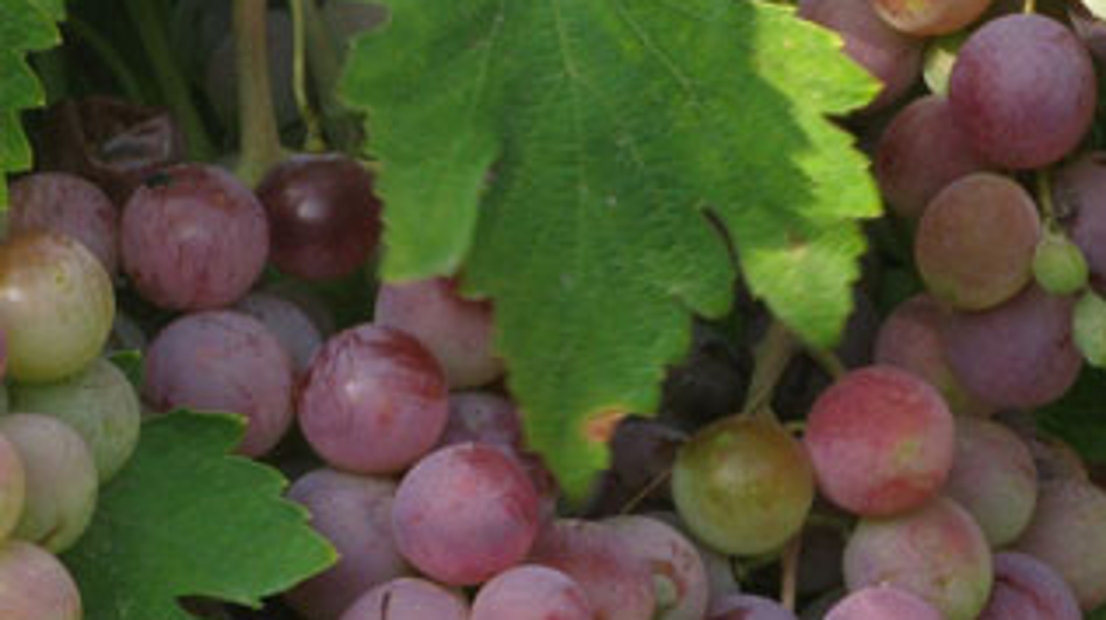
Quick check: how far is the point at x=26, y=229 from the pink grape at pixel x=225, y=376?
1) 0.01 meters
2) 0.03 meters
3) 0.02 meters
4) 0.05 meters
2)
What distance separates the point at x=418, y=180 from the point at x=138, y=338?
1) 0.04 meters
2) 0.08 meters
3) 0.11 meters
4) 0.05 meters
4)
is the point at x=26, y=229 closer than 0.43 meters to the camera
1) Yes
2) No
2)
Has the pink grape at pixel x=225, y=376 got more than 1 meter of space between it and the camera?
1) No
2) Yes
1)
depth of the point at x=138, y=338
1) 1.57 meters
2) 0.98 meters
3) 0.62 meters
3)
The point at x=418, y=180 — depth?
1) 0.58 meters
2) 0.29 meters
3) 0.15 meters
1)
